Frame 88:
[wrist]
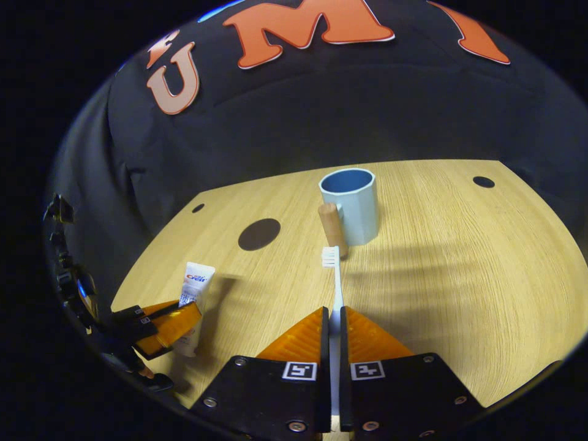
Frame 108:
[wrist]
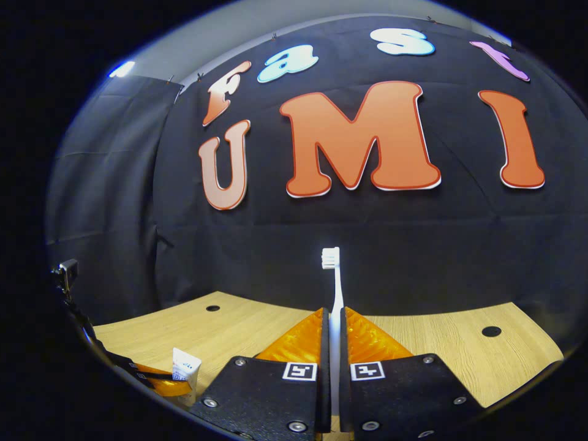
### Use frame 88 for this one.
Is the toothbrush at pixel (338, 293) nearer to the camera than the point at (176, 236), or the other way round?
the toothbrush at pixel (338, 293)

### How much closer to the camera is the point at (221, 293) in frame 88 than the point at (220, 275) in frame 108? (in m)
0.429 m

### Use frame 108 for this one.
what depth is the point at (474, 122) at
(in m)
about 0.227 m

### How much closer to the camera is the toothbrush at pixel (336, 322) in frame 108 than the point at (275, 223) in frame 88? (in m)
0.249 m

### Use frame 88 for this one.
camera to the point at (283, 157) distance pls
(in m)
about 0.526 m

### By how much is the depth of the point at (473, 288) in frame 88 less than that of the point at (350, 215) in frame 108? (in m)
0.278 m

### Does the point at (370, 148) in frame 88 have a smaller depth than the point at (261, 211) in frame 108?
yes

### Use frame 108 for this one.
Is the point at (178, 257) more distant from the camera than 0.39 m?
yes

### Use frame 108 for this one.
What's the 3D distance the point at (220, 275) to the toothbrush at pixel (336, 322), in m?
about 0.673 m

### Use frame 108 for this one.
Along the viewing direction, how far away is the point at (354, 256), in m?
about 0.422 m

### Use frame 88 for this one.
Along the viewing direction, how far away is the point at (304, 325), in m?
about 0.114 m

